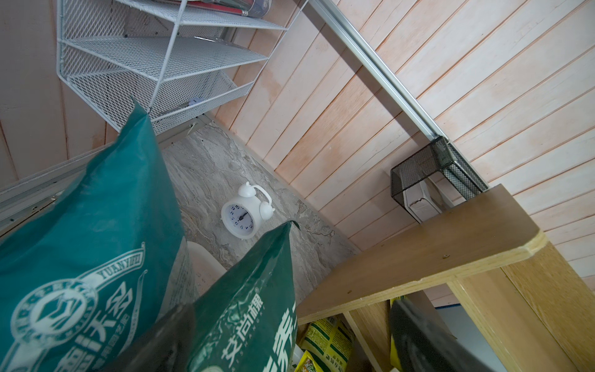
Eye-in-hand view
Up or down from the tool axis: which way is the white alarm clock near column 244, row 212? down
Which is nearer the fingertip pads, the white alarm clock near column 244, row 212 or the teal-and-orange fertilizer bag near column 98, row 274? the teal-and-orange fertilizer bag
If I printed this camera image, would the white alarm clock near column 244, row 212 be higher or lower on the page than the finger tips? higher
